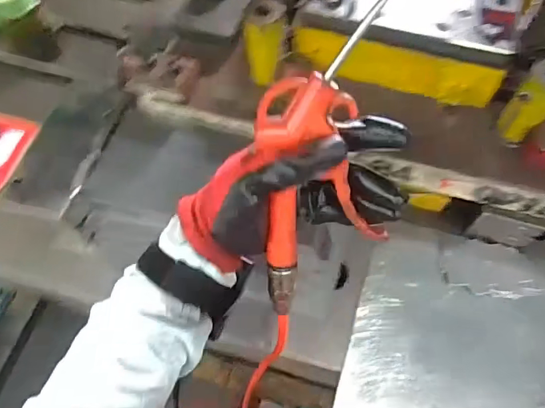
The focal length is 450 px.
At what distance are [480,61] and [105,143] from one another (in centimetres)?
42.4

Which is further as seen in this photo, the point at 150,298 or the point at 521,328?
the point at 521,328

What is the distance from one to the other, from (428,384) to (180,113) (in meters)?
0.430

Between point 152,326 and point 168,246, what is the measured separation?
0.168 ft

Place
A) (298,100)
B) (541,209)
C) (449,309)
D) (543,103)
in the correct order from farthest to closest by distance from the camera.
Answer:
(449,309) → (541,209) → (543,103) → (298,100)

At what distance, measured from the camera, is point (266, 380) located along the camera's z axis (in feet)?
4.030

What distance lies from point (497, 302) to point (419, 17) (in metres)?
0.354

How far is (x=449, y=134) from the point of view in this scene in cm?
49.1

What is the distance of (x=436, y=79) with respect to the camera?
1.560 ft

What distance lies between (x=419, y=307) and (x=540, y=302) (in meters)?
0.150

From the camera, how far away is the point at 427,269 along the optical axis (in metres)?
0.555

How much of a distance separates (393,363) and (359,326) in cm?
5.6

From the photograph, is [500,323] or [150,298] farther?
[500,323]

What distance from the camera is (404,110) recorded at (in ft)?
1.638

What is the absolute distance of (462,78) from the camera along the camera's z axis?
467mm

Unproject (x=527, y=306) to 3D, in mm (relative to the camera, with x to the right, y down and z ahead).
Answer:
(316, 126, 525)

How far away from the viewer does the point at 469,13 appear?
1.492 feet

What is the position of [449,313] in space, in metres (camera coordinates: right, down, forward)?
(0.221, 0.134, 0.535)

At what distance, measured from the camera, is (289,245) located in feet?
1.091

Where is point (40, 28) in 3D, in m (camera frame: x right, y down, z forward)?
(-0.360, -0.280, 0.735)

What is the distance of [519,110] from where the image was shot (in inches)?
17.59

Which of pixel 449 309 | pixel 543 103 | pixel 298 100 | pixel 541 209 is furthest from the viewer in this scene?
pixel 449 309
